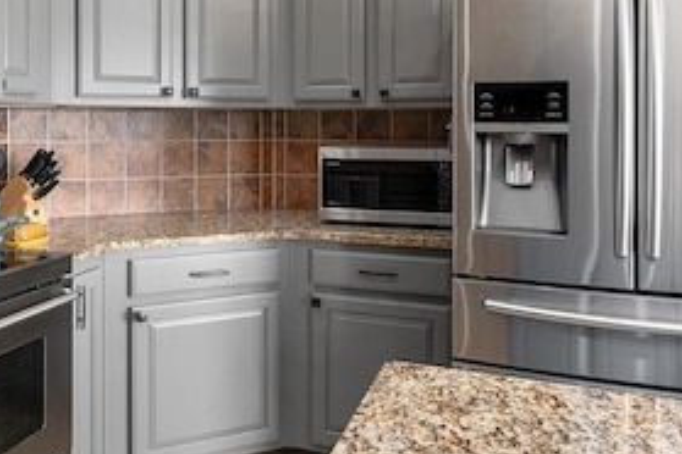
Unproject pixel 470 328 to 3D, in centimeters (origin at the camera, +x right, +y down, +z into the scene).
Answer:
(37, 29, 235)

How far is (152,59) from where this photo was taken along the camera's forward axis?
2748 millimetres

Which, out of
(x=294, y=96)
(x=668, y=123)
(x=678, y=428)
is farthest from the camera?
(x=294, y=96)

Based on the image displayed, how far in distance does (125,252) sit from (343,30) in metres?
1.27

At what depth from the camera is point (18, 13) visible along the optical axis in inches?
90.5

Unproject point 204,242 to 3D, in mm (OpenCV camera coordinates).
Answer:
(-490, 52, 2591)

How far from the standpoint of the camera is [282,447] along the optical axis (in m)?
2.92

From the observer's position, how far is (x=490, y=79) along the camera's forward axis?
2.24 metres

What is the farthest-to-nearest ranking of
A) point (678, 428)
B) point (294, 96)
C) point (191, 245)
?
point (294, 96)
point (191, 245)
point (678, 428)

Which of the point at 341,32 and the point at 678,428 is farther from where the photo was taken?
the point at 341,32

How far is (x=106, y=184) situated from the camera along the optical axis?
300cm

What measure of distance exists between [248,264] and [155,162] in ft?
2.43

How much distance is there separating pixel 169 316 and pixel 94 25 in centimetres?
110

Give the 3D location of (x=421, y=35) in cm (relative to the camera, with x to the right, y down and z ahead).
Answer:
(30, -75, 287)

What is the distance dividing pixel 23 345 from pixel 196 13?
1.51m

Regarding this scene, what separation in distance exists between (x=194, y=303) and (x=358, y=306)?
1.92 feet

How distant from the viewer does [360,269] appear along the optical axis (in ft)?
8.96

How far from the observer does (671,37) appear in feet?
6.85

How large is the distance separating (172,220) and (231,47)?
2.45 ft

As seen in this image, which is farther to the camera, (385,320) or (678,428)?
(385,320)

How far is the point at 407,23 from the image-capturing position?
2.88m

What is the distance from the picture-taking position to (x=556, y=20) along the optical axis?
85.3 inches

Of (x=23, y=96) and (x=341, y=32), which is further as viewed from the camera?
(x=341, y=32)
